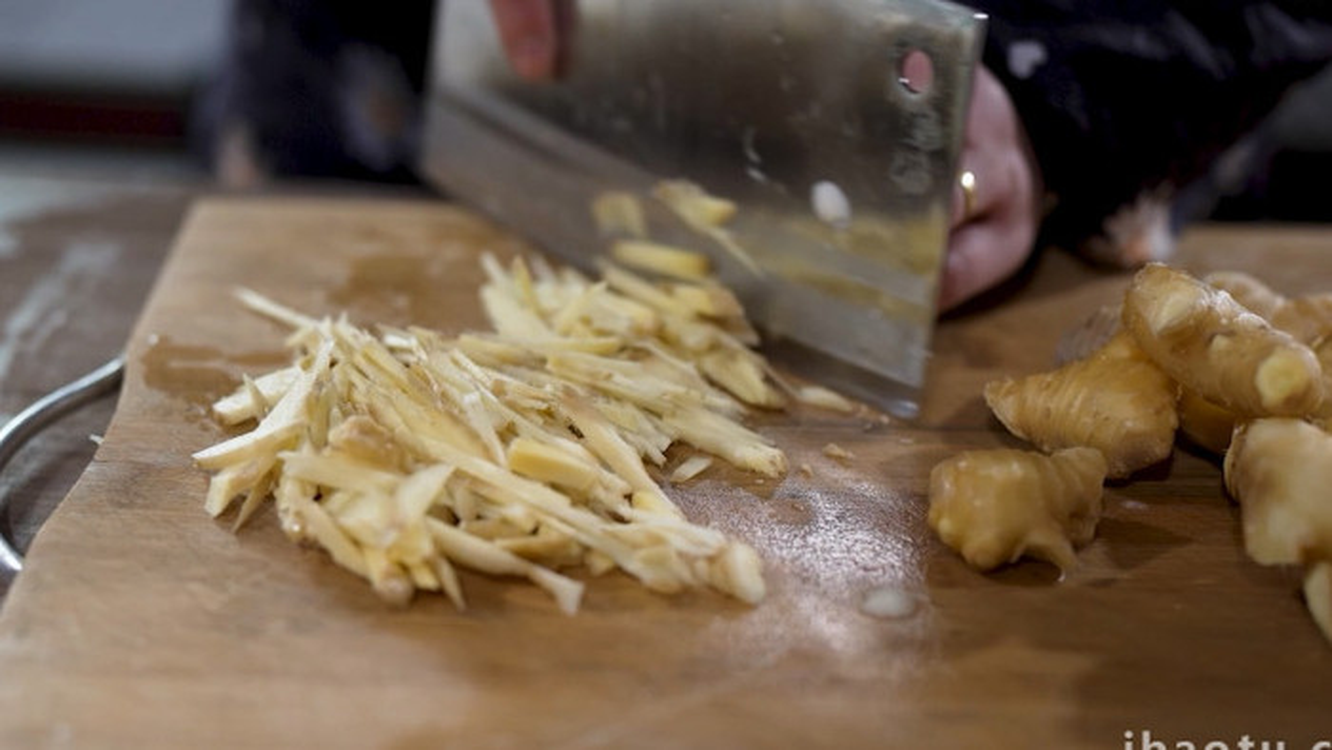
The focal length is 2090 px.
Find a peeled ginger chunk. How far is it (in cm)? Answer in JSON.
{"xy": [1220, 347], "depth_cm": 56.8}
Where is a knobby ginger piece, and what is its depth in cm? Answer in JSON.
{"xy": [1095, 406], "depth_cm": 59.5}
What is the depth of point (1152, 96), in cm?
72.3
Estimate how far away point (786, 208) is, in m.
0.664
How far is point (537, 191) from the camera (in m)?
0.755
